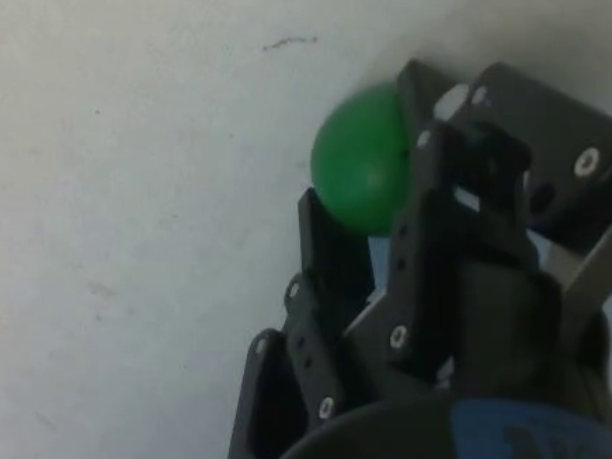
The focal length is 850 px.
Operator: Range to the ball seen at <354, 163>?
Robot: 238 mm
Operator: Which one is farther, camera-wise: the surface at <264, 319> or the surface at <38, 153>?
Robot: the surface at <264, 319>
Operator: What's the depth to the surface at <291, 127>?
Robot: 274 mm
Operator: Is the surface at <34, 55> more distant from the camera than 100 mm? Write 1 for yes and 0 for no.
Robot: 1
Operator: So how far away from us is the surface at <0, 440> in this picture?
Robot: 405 mm
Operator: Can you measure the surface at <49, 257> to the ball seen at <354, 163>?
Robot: 140 mm
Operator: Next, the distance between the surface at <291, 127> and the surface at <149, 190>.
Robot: 57 mm
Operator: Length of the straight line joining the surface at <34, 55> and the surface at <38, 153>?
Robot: 38 mm
